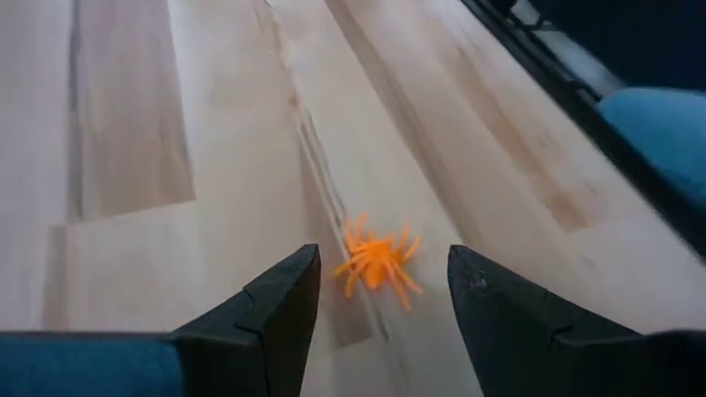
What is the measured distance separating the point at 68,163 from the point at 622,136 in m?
0.250

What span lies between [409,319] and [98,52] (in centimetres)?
18.0

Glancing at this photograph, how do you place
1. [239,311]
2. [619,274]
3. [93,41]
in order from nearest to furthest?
1. [239,311]
2. [619,274]
3. [93,41]

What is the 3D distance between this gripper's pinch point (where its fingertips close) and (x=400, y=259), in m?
0.018

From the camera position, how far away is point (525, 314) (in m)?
0.067

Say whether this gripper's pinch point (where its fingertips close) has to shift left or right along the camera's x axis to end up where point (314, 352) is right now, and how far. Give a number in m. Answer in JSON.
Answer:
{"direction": "left", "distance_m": 0.022}

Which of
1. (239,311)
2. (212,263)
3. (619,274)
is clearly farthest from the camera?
(619,274)

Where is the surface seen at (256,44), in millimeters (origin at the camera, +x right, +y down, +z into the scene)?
(-51, -81, 184)

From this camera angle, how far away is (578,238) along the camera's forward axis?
0.143m

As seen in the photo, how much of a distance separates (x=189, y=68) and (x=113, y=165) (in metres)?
0.062

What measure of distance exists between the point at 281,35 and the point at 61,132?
0.111 meters

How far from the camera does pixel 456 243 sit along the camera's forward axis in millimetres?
133

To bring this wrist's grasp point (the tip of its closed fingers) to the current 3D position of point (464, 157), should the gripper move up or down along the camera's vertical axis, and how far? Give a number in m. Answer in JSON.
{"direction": "up", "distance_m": 0.039}

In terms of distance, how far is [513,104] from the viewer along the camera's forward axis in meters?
0.187

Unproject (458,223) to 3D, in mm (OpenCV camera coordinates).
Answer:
(40, 8, 139)

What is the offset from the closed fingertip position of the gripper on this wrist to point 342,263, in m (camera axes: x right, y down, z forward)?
(-0.015, 0.002, 0.013)

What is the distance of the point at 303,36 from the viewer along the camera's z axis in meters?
0.193

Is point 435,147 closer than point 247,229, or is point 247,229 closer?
point 247,229

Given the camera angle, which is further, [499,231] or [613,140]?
[613,140]

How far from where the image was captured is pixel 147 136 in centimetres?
14.1

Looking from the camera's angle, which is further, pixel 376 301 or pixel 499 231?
pixel 499 231

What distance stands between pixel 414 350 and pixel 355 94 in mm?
118

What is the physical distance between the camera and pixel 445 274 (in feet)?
0.412

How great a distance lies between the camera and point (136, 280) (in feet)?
0.358

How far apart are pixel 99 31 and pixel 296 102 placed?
10.5 cm

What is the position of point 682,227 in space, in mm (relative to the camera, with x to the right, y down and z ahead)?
(141, 11, 153)

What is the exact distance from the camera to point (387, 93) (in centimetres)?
17.7
